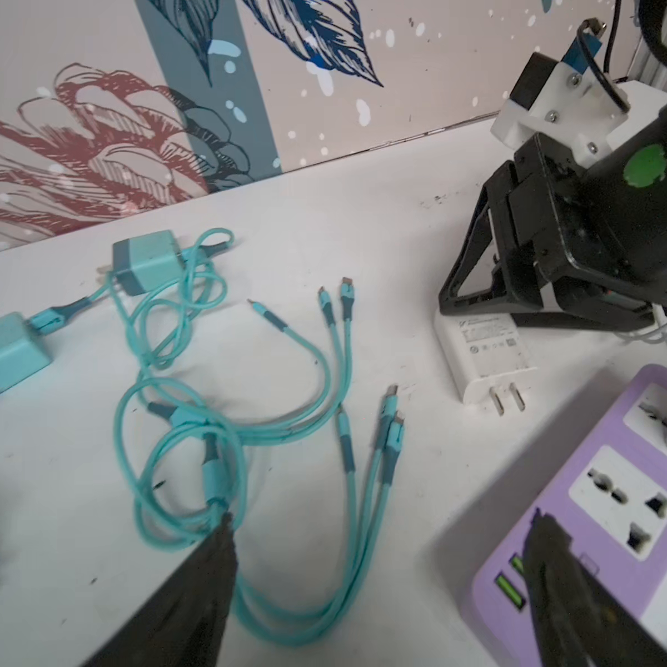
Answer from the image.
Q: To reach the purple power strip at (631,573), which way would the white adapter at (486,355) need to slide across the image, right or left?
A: Right
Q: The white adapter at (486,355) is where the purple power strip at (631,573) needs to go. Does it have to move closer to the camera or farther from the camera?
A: Farther
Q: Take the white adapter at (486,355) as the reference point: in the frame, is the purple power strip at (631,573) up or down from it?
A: Down
